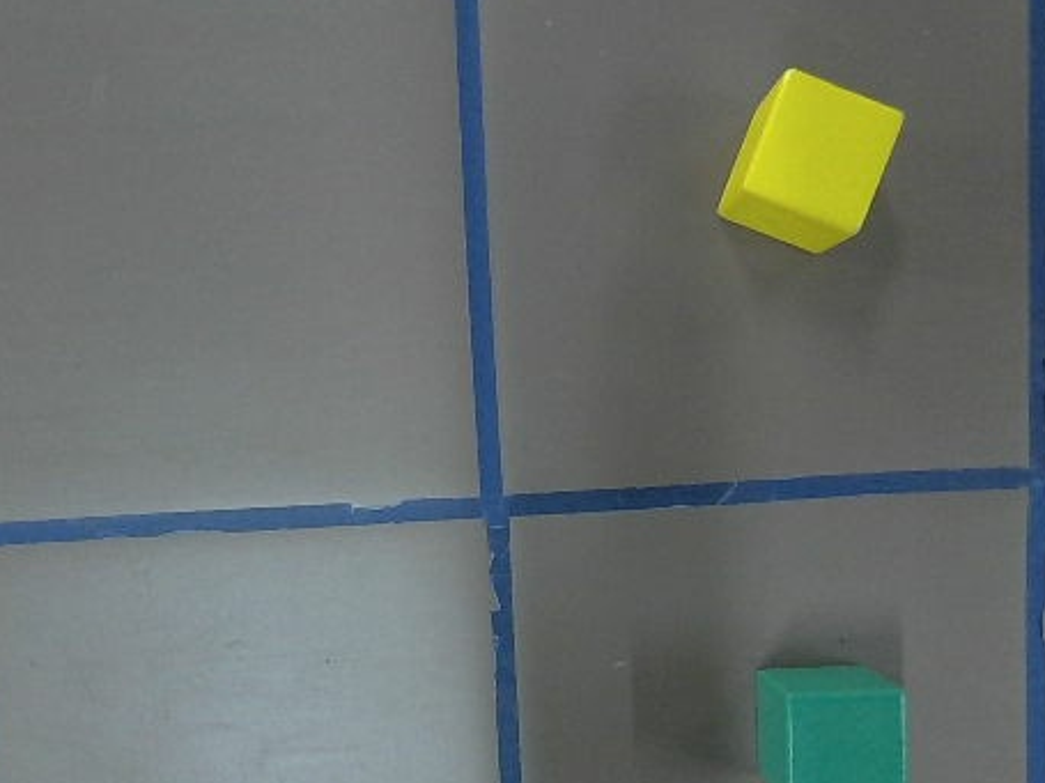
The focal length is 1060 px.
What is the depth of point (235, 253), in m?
0.46
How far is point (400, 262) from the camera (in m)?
0.46
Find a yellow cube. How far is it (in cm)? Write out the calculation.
Pixel: (818, 141)
Endpoints: (746, 138), (877, 189)
Size in pixels = sqrt((877 - 746)^2 + (189 - 138)^2) = 141 px
Actual size: about 5.4 cm
Depth = focal length * actual size / size in pixels = 1060 * 5.4 / 141 = 40.6 cm
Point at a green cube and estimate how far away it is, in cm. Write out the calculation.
Pixel: (834, 724)
Endpoints: (759, 738), (906, 738)
Size in pixels = 906 - 759 = 147 px
Actual size: about 6.1 cm
Depth = focal length * actual size / size in pixels = 1060 * 6.1 / 147 = 44.0 cm
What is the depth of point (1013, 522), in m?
0.47
